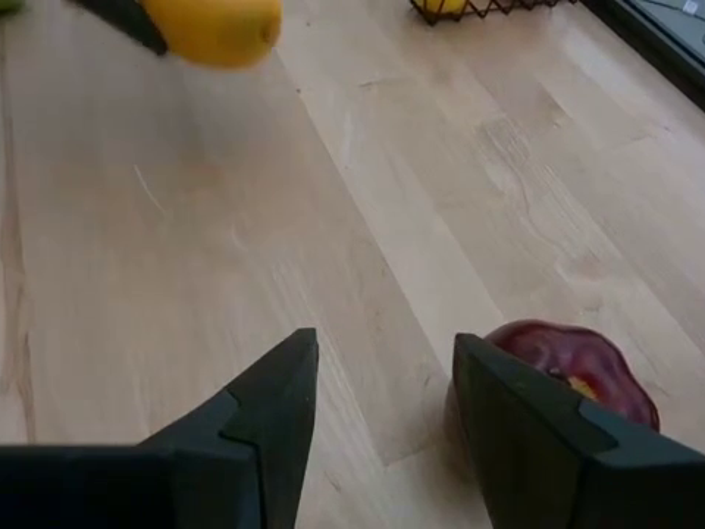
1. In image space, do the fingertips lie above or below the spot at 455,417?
In the picture, the fingertips are above the spot at 455,417.
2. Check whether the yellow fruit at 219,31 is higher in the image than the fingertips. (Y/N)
Y.
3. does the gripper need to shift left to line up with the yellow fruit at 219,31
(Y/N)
Y
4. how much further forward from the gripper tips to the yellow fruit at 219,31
6.4 inches from the fingertips.
